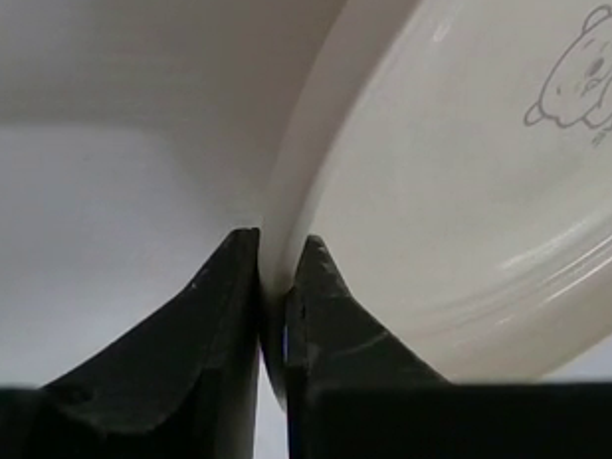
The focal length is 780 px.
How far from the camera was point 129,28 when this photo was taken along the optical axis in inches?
5.38

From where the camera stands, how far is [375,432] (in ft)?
0.11

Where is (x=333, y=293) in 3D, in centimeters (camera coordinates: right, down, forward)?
(0.4, 0.9, 10.9)

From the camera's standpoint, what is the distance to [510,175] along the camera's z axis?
18.3cm

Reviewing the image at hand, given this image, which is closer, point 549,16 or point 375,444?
point 375,444

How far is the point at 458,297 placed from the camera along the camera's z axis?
8.08 inches

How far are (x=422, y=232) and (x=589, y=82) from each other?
0.05 m

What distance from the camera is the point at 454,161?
0.17m

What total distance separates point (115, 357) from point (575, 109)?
0.424 feet

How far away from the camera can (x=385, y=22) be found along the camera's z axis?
0.13 metres

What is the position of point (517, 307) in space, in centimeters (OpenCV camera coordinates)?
(5.9, 2.1, 21.6)

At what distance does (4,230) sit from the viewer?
0.513ft

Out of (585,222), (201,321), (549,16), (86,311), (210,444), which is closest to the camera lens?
(210,444)

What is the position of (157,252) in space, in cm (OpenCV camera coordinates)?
(-3.3, 0.5, 17.5)

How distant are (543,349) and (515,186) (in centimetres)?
5.8

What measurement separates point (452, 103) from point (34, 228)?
89mm

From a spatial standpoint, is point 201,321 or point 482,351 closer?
point 201,321

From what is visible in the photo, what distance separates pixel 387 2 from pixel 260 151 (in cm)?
4.8

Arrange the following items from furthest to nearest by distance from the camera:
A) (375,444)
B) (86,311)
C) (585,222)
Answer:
(585,222), (86,311), (375,444)

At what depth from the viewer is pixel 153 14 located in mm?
137

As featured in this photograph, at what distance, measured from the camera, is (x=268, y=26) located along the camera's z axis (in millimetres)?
145

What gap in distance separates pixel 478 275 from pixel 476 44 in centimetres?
7.4

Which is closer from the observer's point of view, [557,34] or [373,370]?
[373,370]
